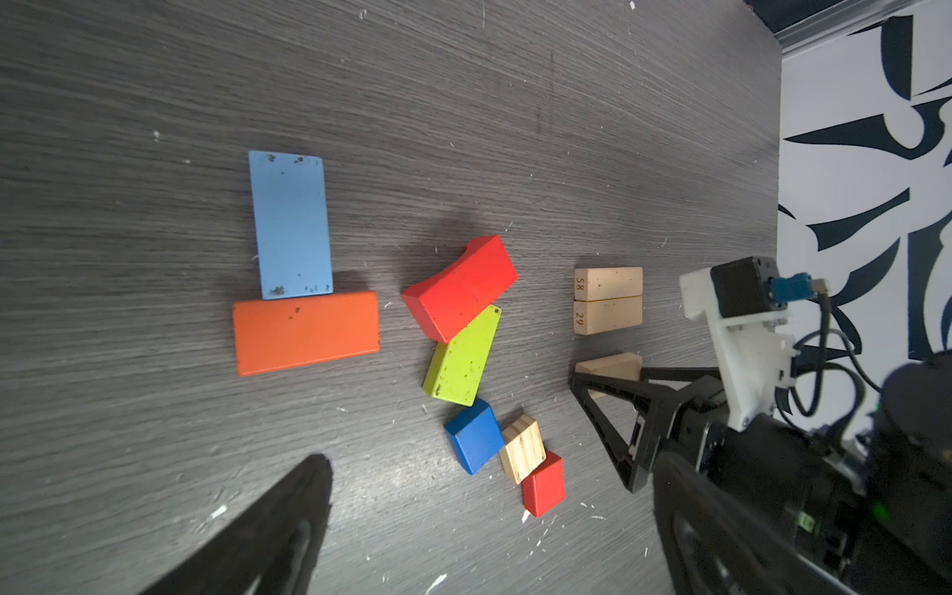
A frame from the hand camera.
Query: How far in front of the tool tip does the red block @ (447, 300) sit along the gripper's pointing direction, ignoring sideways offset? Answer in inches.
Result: 3.7 in forward.
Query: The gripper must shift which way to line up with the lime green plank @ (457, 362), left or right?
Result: I'd say left.
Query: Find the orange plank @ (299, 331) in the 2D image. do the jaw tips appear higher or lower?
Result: In the 2D image, the jaw tips appear lower than the orange plank @ (299, 331).
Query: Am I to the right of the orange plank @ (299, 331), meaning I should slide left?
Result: Yes.
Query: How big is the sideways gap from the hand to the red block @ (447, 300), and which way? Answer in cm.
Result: Something like 2.0 cm to the left.
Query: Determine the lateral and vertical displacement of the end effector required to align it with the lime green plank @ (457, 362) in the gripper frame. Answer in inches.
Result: Move the gripper 0.6 in to the left and 1.6 in down.
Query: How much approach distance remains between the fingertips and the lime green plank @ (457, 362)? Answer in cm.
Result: 9.7 cm along the approach axis.
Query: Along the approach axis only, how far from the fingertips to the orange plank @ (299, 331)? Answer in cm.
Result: 6.8 cm or so.
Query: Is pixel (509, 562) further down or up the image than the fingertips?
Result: Pixel (509, 562) is further down in the image.
